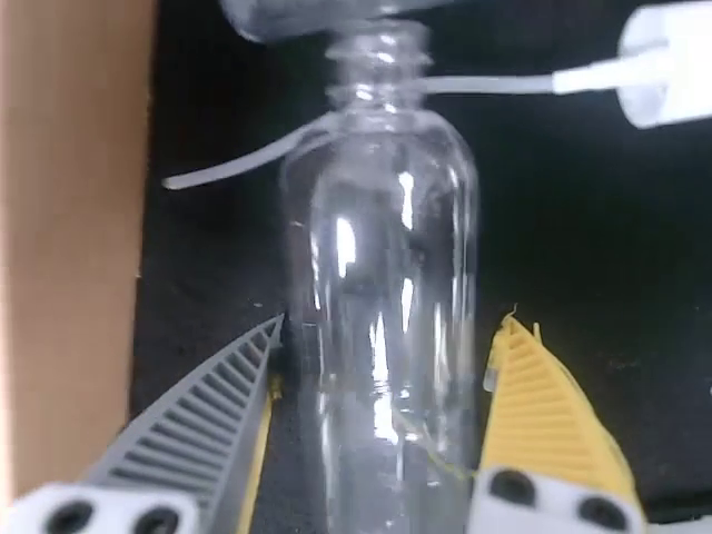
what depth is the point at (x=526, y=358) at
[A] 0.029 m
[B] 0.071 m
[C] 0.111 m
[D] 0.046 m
[C] 0.111 m
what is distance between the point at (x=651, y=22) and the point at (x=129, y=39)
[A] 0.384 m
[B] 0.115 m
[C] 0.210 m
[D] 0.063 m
[B] 0.115 m
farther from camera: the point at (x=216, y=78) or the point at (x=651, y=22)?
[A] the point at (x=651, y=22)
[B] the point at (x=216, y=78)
[B] the point at (x=216, y=78)
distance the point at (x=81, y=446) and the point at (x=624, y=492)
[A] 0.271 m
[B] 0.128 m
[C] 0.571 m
[B] 0.128 m
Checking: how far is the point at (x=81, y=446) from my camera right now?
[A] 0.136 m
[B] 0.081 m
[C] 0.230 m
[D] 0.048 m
[A] 0.136 m
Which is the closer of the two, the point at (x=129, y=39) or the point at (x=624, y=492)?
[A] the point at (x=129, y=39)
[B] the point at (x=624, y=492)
[B] the point at (x=624, y=492)
